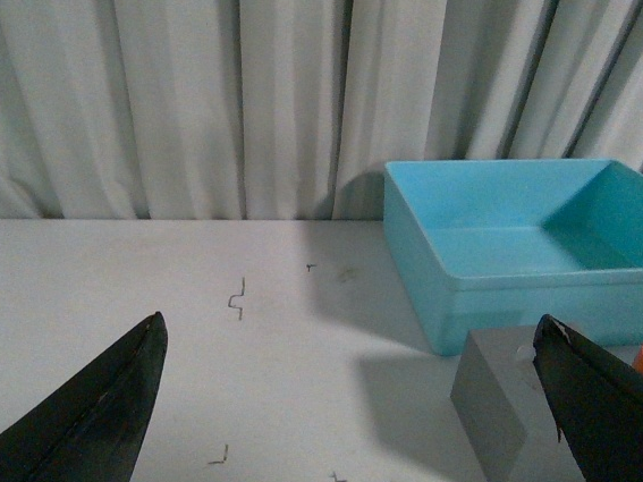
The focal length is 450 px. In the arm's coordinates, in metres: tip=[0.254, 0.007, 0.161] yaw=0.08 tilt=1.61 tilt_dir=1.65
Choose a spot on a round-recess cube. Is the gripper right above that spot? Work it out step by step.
Round-recess cube: pixel (495, 400)
Going straight down, the gripper lands: below the image
Offset right in the image ≈ 0.133 m
Offset up in the image ≈ 0.139 m
Image right, in the arm's axes = (cos(yaw), sin(yaw)) = (cos(0.08), sin(0.08)) = (0.997, 0.080)
Image up, in the arm's axes = (-sin(yaw), cos(yaw)) = (-0.080, 0.997)
Move = offset right * image right + offset up * image up = 0.133 * (0.997, 0.080) + 0.139 * (-0.080, 0.997) = (0.121, 0.149) m
Goal = tip + move = (0.254, 0.007) + (0.121, 0.149) = (0.375, 0.156) m
Distance to move = sqrt(0.121^2 + 0.149^2) = 0.192 m
Lined up (within 0.02 m)? 0.192 >= 0.02, so no
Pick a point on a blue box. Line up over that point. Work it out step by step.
Blue box: pixel (437, 262)
Going straight down, the gripper lands: below the image
Offset right in the image ≈ 0.117 m
Offset up in the image ≈ 0.257 m
Image right, in the arm's axes = (cos(yaw), sin(yaw)) = (cos(0.08), sin(0.08)) = (0.997, 0.080)
Image up, in the arm's axes = (-sin(yaw), cos(yaw)) = (-0.080, 0.997)
Move = offset right * image right + offset up * image up = 0.117 * (0.997, 0.080) + 0.257 * (-0.080, 0.997) = (0.096, 0.266) m
Goal = tip + move = (0.254, 0.007) + (0.096, 0.266) = (0.350, 0.273) m
Distance to move = sqrt(0.096^2 + 0.266^2) = 0.283 m
Already lined up (within 0.02 m)? 0.283 >= 0.02, so no
